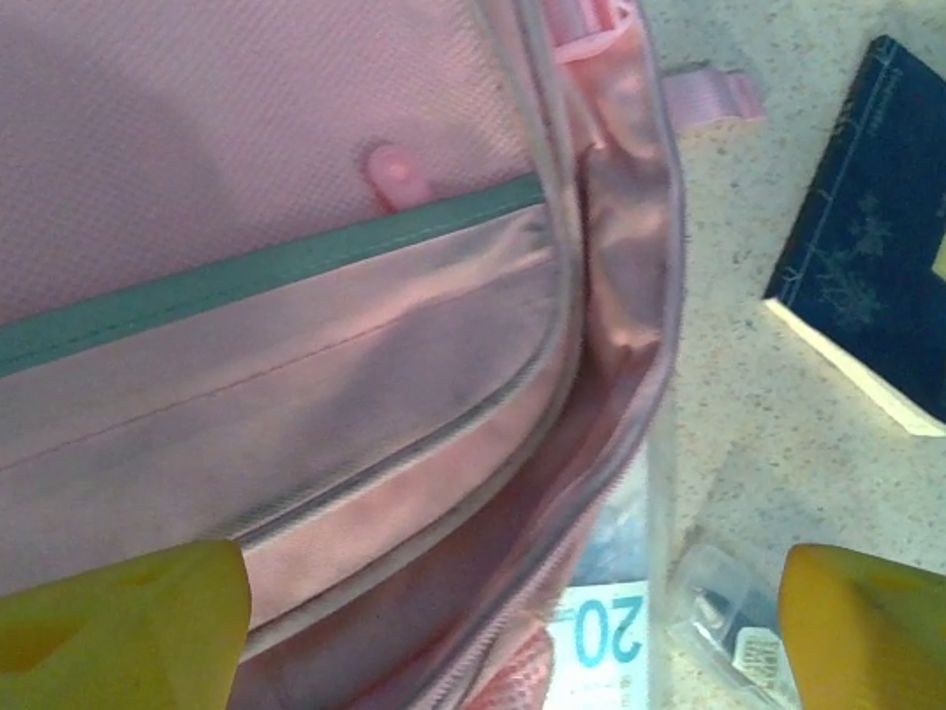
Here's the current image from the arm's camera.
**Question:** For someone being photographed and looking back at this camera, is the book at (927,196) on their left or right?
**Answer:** left

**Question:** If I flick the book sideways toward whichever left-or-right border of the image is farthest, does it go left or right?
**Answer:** left

